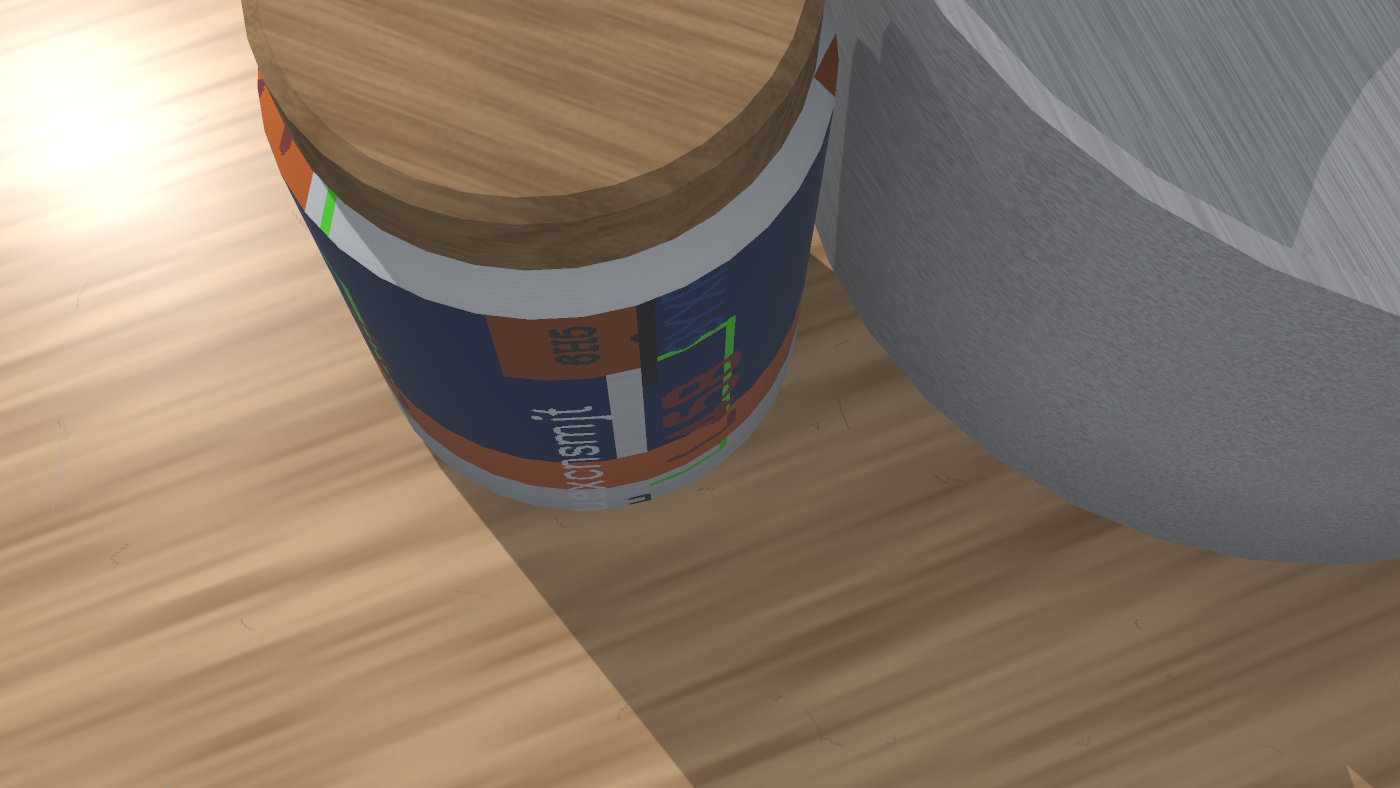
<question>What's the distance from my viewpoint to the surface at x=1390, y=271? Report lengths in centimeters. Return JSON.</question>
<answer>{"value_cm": 26.5}</answer>
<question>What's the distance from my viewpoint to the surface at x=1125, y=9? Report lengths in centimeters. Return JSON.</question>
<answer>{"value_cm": 28.2}</answer>
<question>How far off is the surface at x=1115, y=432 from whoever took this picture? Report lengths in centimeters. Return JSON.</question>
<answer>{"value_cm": 22.2}</answer>
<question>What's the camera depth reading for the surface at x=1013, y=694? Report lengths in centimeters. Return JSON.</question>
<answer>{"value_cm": 24.4}</answer>
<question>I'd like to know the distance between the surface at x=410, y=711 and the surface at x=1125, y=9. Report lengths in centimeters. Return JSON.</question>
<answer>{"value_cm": 17.0}</answer>
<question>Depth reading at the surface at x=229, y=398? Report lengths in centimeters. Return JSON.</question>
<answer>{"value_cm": 26.0}</answer>
